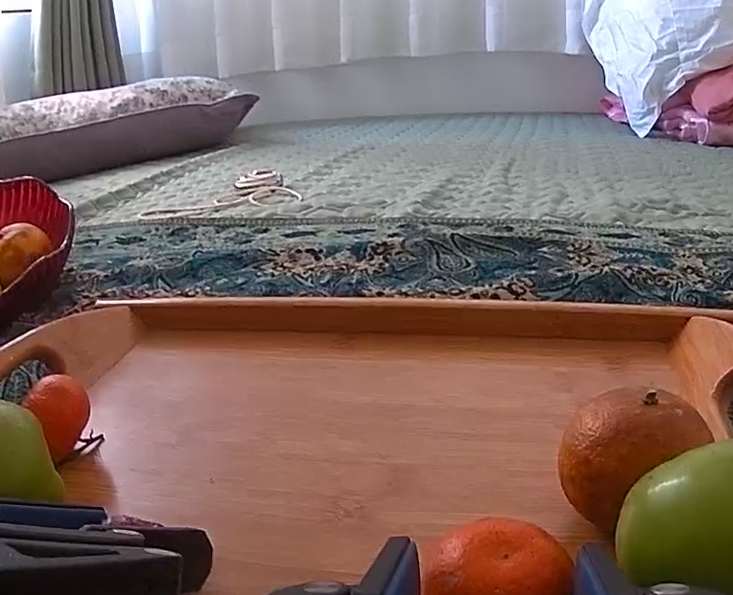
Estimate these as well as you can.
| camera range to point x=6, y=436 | 212 mm |
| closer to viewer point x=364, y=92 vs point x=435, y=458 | Point x=435, y=458 |
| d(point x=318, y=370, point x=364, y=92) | 1458 mm |
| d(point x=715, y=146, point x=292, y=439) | 1127 mm |
